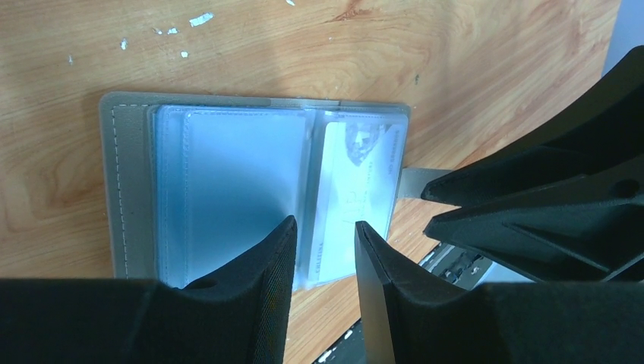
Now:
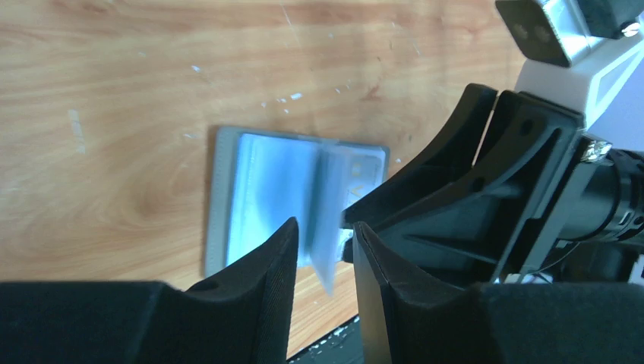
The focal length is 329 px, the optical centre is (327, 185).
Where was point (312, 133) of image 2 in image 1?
[250, 91]
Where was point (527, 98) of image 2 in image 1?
moved
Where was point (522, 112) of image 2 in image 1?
moved
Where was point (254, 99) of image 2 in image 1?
[98, 35]
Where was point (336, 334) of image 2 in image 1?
[323, 358]
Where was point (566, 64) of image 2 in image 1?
out of view
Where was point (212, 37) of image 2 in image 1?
out of view
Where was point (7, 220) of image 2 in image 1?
out of view
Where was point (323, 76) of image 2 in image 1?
out of view
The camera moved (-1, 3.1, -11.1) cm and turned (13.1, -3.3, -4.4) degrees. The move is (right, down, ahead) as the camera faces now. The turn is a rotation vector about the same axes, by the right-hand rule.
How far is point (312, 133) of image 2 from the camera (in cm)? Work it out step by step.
Same point in image 1: (250, 91)
Lens distortion: small
Corrected for the turn = (250, 91) rotated by (-13.1, 3.3, 4.4) degrees = (277, 165)
Parallax in x = 277 − 312 = -35 px
Pixels from centre = 277 − 327 = -50 px
Depth = (focal length × move right − pixels from centre × move ahead) ÷ parallax = (329 × (-1) − (-50) × (-11.1)) ÷ (-35) = (-329 − 555) ÷ (-35) = -884 ÷ (-35) = 25.3 cm
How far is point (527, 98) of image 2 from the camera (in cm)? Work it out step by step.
Same point in image 1: it moved, so can't triangulate
Depth by eye ≈ 16.6 cm
